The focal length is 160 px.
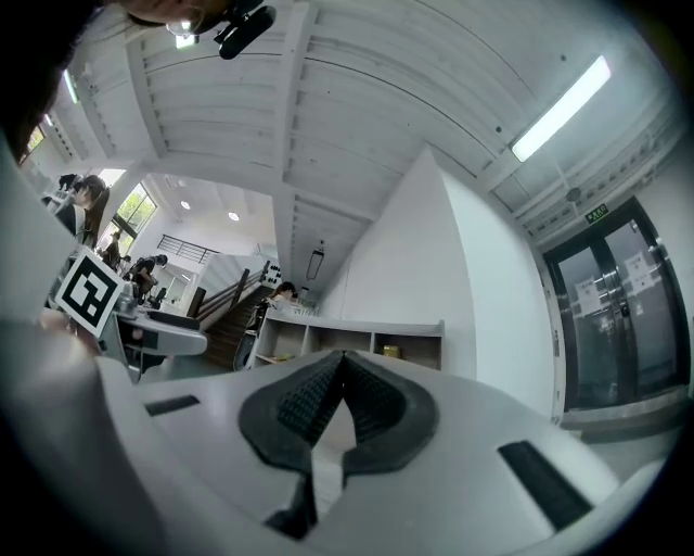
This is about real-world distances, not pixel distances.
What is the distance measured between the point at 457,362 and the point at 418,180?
132.2 cm

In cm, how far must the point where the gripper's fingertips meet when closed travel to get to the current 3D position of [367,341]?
65.5

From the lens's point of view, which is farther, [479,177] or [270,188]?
[270,188]

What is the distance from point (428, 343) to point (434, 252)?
1.633 feet

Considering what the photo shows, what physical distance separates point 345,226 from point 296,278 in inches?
106.77

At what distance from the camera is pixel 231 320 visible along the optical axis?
3754 mm

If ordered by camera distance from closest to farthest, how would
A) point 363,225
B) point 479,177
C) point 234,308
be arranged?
1. point 479,177
2. point 363,225
3. point 234,308

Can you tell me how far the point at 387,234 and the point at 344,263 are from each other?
1.81m

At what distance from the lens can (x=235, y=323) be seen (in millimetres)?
3774

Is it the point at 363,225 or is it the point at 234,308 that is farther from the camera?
the point at 234,308

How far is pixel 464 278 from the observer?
2.010 feet

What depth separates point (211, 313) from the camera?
121.53 inches

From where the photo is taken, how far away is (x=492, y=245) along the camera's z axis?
80.2 cm

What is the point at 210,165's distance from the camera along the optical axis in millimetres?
1485

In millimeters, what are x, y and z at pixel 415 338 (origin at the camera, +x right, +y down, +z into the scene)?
(288, 277, 635)

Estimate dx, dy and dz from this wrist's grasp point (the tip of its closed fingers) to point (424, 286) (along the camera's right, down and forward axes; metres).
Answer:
(0.434, 0.021, 0.753)

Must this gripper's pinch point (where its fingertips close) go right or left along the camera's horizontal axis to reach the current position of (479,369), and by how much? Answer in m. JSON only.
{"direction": "right", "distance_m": 0.476}

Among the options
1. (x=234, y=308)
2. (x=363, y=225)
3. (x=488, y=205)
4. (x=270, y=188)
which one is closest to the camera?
(x=488, y=205)

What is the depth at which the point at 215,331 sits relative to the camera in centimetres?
306.7

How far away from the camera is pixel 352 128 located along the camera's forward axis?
47.04 inches

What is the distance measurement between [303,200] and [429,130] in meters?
1.67

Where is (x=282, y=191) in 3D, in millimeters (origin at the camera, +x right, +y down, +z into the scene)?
(-752, -934, 1698)

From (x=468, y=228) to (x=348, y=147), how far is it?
1326 millimetres

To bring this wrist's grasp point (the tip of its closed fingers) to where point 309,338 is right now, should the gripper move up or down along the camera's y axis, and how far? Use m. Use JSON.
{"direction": "down", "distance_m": 0.243}

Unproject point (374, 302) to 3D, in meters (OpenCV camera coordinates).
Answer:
(0.237, 0.262, 1.417)

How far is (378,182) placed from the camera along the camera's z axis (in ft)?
5.49
